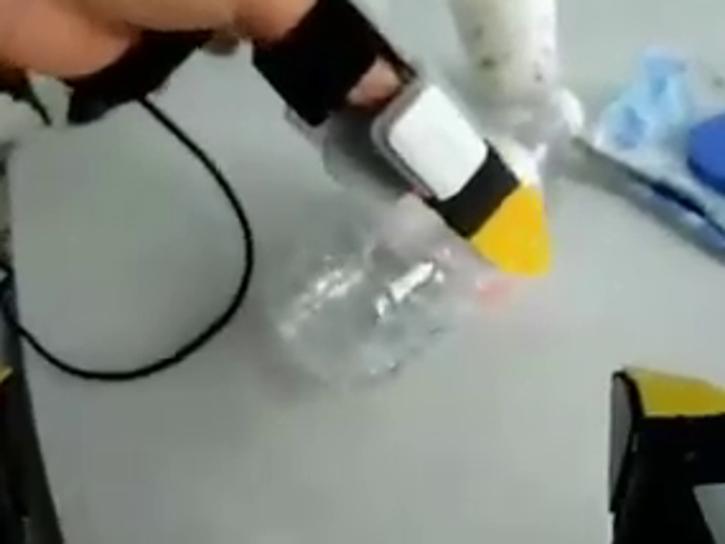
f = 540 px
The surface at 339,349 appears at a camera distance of 22.4 cm.
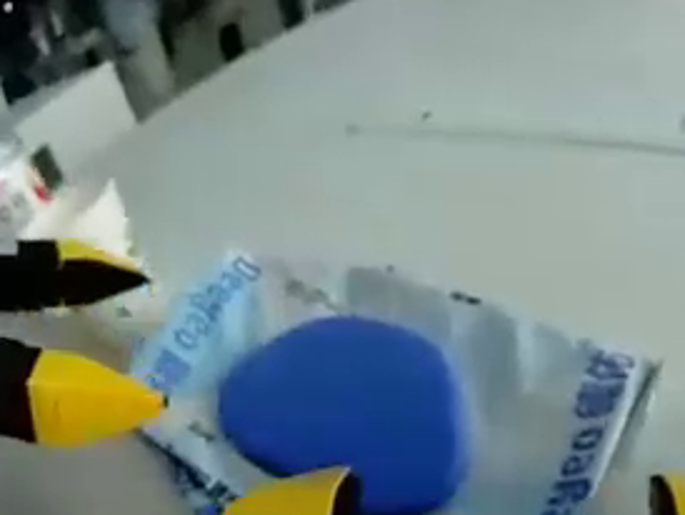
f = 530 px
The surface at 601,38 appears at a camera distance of 44.1 cm.
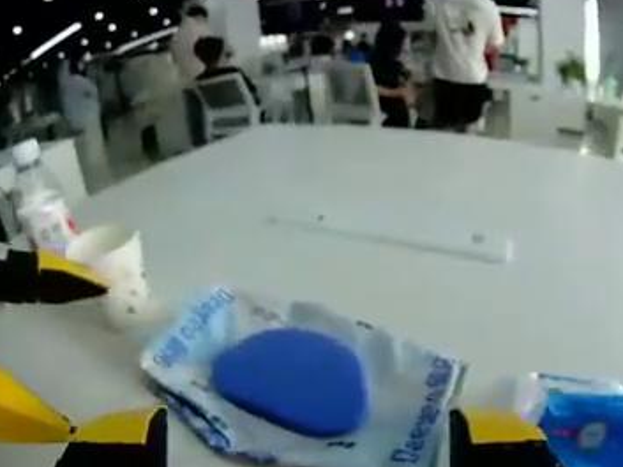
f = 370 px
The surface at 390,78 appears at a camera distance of 218.6 cm.
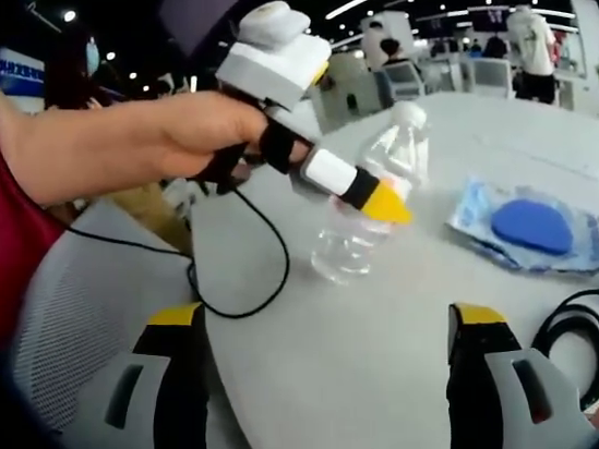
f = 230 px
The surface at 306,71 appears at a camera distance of 12.7 cm.
